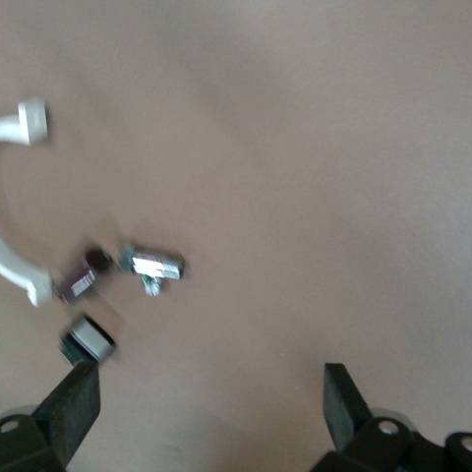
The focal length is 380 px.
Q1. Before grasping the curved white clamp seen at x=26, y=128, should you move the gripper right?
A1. no

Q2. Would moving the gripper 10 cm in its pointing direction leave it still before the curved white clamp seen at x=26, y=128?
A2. yes

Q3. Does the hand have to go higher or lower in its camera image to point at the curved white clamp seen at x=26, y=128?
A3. up

